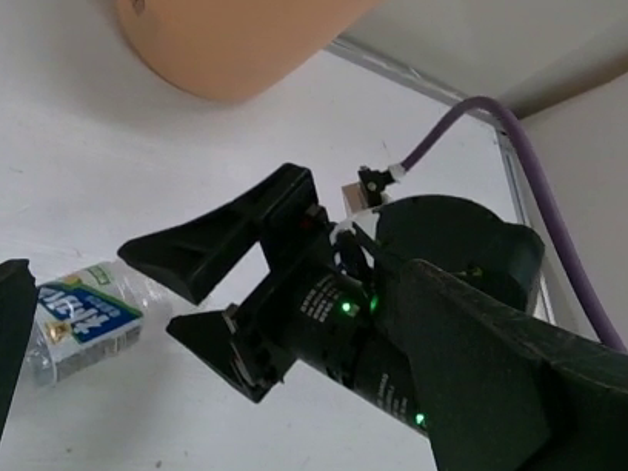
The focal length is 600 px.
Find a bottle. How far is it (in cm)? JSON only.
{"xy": [91, 313], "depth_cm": 40.0}
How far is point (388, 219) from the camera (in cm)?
28.2
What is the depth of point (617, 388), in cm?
6.7
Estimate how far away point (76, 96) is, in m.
0.536
